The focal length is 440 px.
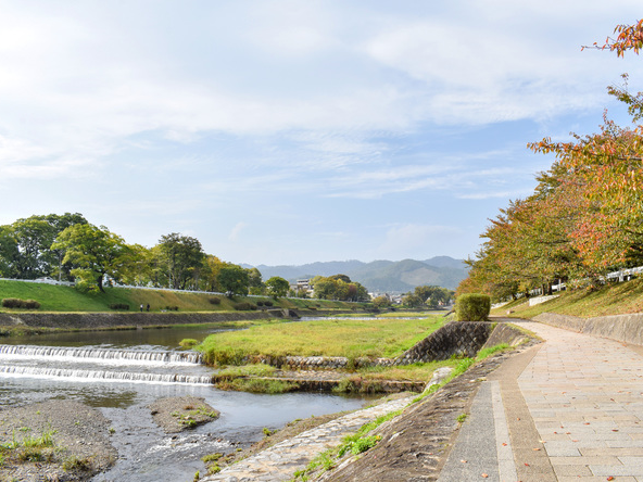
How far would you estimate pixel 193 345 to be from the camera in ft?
92.9

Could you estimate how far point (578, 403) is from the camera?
6.11 m

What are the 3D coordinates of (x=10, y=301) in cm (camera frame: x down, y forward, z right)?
(599, 4373, -3087)

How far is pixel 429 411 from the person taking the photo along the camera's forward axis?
657 cm

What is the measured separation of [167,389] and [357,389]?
7.70m

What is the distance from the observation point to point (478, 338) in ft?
65.8

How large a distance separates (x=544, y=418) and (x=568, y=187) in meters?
20.8

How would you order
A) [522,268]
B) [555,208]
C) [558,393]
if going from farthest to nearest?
[522,268]
[555,208]
[558,393]

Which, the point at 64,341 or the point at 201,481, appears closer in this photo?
the point at 201,481

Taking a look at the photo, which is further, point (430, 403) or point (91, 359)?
point (91, 359)

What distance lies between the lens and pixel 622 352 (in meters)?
10.9

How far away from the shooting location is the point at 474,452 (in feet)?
13.8

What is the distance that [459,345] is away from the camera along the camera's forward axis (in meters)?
19.9

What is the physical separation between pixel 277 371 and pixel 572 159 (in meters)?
14.8

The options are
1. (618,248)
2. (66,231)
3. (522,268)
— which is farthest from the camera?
(66,231)

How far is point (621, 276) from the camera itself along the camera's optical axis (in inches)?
975

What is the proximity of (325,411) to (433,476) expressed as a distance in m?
10.8

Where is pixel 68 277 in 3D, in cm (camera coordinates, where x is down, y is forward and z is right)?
(571, 6880, -3949)

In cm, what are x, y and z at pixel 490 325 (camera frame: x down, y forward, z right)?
(395, 2030, 792)

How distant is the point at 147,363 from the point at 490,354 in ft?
59.2

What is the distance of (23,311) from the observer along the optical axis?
4251 cm

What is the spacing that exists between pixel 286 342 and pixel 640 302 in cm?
1694

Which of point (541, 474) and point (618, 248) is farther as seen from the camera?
point (618, 248)
